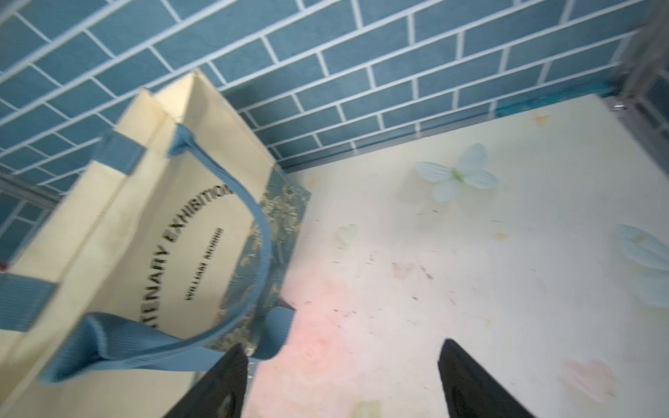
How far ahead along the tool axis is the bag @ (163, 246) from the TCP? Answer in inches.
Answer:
5.2
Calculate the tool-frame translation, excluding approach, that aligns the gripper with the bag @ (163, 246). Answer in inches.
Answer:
left: 6.8, then down: 1.6
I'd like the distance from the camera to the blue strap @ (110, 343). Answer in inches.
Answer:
7.0
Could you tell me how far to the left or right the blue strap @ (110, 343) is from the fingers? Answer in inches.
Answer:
left: 6.9
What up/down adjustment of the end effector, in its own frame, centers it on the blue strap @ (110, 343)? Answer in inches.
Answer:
down: 2.9
